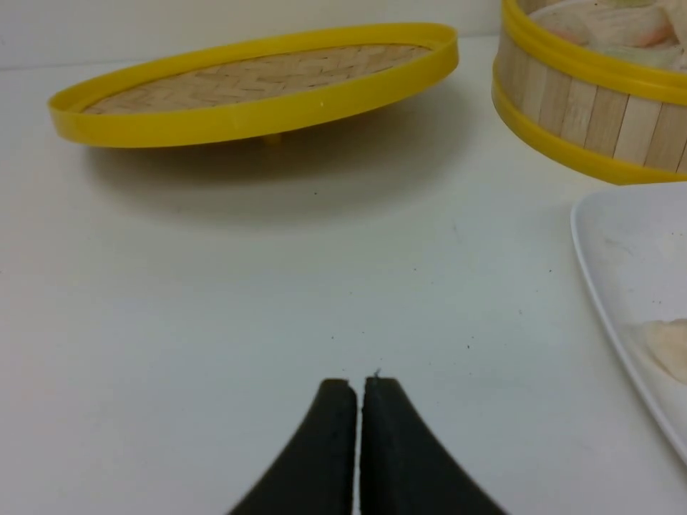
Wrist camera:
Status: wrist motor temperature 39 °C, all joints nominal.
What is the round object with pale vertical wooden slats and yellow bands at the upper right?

A bamboo steamer basket

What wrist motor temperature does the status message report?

39 °C

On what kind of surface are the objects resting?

The objects are resting on a plain, whitish tabletop.

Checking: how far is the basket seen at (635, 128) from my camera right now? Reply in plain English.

The depth is 36.7 cm.

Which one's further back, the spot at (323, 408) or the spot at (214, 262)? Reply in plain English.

It's the spot at (214, 262).

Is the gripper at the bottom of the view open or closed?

The gripper is closed, or very nearly so.

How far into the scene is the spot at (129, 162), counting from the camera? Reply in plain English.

44.1 cm.

